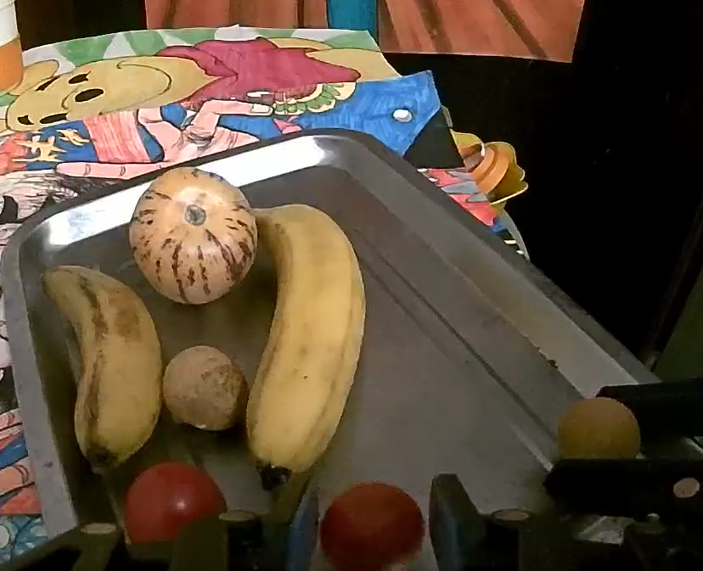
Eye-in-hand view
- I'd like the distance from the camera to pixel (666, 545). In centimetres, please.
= 8.1
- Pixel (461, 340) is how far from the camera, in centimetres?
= 24.2
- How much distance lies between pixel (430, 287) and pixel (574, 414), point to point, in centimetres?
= 9.9
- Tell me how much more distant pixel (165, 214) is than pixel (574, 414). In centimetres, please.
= 4.8
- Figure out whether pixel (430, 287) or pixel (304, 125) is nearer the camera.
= pixel (430, 287)
